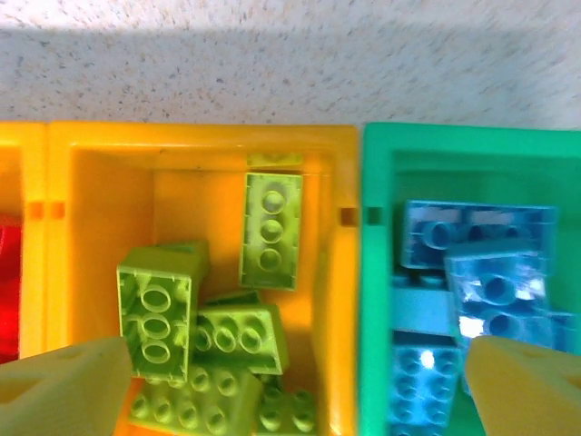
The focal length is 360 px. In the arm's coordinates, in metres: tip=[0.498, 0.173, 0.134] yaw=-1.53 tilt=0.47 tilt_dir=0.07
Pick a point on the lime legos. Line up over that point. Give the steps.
Lime legos: at (270, 218)
Spot straight below the gripper: (298, 285)
Gap right in the image: about -0.015 m
Gap up in the image: about 0.039 m
Image right, in the arm's axes = (cos(yaw), sin(yaw)) = (cos(-1.53), sin(-1.53)) = (0.041, -0.999)
Image up, in the arm's axes = (-sin(yaw), cos(yaw)) = (0.999, 0.041)
Move = gap right * image right + gap up * image up = -0.015 * (0.041, -0.999) + 0.039 * (0.999, 0.041) = (0.038, 0.017) m
Goal = tip + move = (0.498, 0.173) + (0.038, 0.017) = (0.536, 0.190) m
Distance to move = sqrt(0.038^2 + 0.017^2) = 0.042 m
Lined up to begin with (within 0.02 m)? 0.042 >= 0.02, so no
